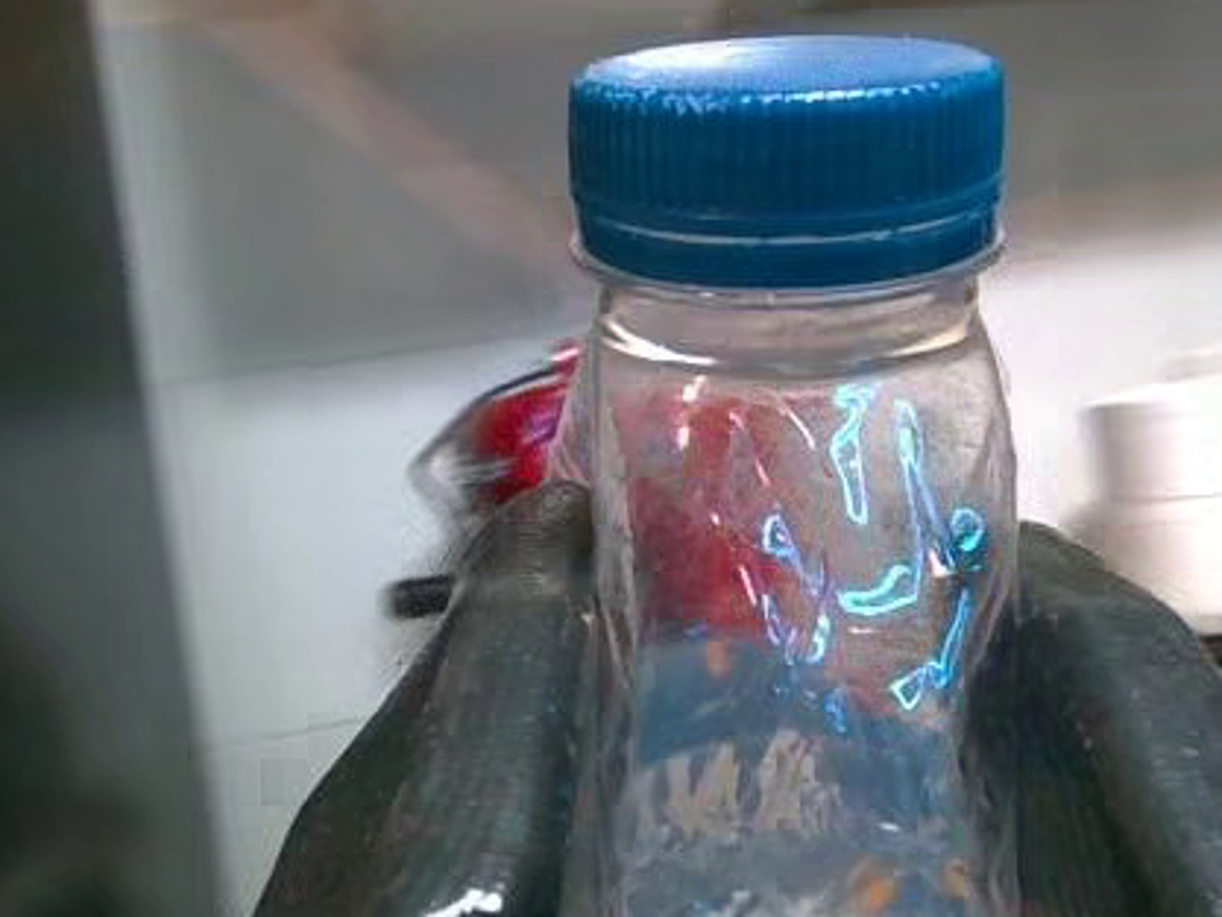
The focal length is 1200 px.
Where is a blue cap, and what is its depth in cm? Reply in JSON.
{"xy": [789, 159], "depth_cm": 6.6}
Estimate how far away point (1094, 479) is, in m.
0.980
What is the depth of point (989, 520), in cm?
8.1
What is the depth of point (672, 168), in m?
0.069
